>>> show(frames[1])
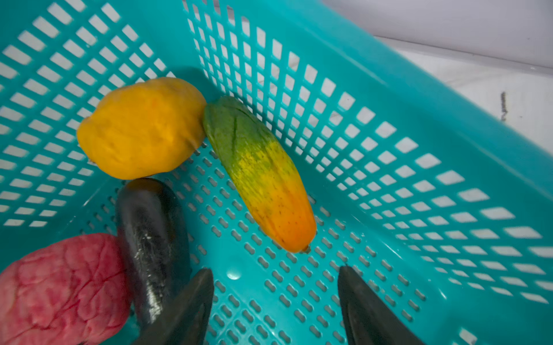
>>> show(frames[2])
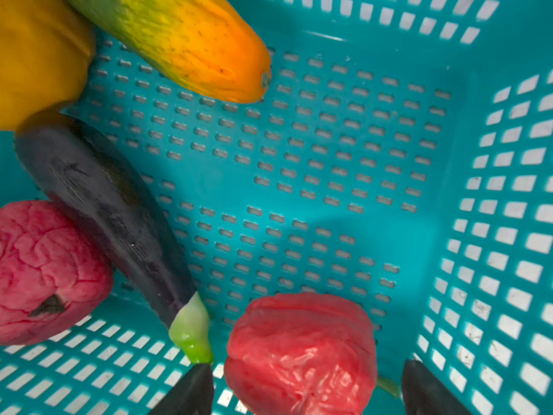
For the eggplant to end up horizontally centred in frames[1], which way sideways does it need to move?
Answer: right
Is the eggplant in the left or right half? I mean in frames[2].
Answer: left
